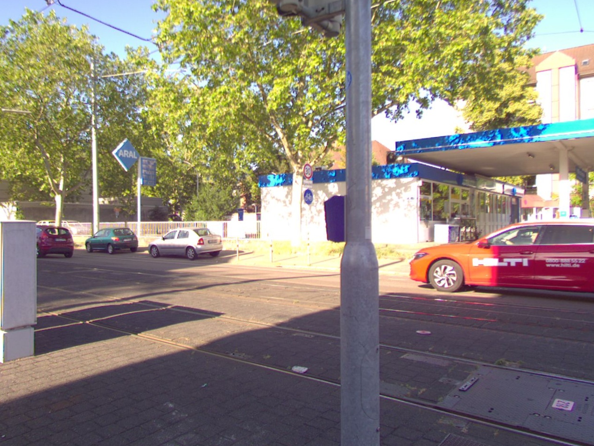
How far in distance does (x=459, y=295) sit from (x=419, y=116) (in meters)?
13.4

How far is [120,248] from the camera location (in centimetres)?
2452

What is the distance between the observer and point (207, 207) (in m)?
32.0

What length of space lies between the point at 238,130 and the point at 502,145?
1148 centimetres

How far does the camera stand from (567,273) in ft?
29.4

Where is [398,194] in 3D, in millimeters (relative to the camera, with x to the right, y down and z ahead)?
(4940, -1395, 24214)

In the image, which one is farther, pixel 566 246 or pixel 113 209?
pixel 113 209

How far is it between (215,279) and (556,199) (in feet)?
167

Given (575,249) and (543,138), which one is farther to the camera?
(543,138)

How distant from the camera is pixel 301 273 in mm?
15250

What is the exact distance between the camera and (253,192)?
2324 inches

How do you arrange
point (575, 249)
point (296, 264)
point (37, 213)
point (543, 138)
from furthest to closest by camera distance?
1. point (37, 213)
2. point (543, 138)
3. point (296, 264)
4. point (575, 249)

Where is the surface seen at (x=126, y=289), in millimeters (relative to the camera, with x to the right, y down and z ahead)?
(-3606, 1370, 9569)

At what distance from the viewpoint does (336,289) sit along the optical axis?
9.99 m

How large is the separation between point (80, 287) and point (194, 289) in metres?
2.57

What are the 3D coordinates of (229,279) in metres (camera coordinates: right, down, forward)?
(-1.70, 1.37, 11.67)

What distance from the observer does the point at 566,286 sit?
8.93m

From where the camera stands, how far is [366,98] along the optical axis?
191cm

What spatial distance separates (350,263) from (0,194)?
63.3 m

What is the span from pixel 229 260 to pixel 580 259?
14207mm

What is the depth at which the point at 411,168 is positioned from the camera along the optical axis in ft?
77.9

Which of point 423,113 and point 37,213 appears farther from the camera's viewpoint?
point 37,213

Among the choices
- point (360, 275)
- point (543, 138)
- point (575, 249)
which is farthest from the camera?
point (543, 138)
